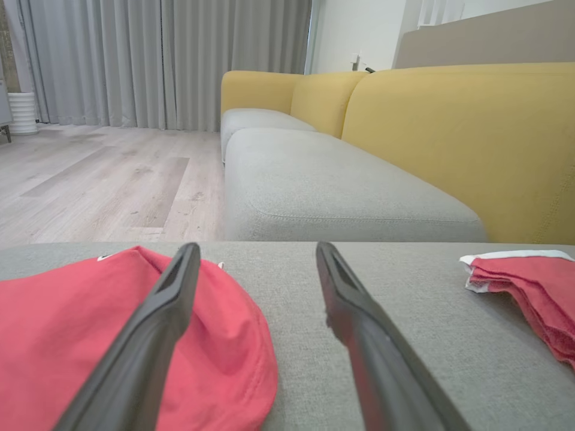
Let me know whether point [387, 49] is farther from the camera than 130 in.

No.

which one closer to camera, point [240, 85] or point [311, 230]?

Point [311, 230].

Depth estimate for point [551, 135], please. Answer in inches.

25.0 in.

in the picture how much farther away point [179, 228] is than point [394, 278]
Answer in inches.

32.7 in.

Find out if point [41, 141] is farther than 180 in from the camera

No.

